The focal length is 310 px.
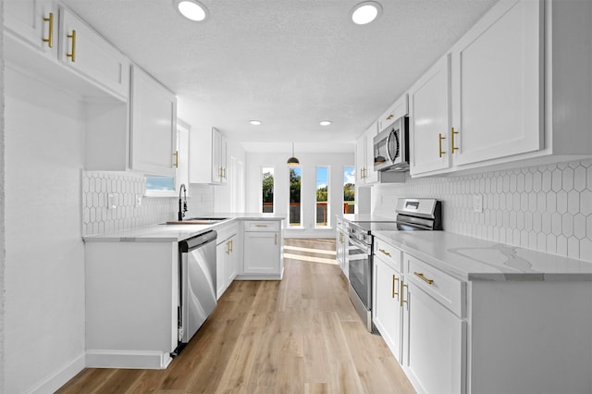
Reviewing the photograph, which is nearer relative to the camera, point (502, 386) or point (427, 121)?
point (502, 386)

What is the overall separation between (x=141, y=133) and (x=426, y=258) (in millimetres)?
2123

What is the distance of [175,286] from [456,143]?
2.07 m

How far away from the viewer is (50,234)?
6.04ft

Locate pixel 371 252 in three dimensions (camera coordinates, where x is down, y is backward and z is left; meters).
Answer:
(0.45, -2.58, -0.62)

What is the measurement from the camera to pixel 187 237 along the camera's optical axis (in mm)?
2371

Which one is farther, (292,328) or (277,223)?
(277,223)

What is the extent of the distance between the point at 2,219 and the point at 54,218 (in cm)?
188

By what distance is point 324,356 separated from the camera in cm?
225

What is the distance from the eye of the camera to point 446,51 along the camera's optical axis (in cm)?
204

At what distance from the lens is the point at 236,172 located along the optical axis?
7102 mm

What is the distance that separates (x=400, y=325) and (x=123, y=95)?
92.4 inches

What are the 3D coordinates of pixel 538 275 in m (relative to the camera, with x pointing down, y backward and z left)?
(0.30, -1.19, -0.92)

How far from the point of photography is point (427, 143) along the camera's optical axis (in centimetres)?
228

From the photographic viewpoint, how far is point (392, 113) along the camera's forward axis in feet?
10.3

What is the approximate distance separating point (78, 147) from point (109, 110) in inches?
12.8

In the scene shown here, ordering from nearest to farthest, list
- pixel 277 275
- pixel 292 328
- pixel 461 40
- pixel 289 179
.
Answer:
pixel 461 40, pixel 292 328, pixel 277 275, pixel 289 179

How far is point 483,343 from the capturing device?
1.22 meters

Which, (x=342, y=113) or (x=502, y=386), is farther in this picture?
(x=342, y=113)

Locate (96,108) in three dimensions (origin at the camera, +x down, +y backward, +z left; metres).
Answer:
(-0.61, -2.17, 1.38)

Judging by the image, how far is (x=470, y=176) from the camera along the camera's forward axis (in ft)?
7.56

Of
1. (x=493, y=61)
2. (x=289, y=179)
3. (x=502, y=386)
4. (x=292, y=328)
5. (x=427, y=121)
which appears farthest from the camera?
(x=289, y=179)

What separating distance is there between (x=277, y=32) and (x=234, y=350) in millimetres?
2191
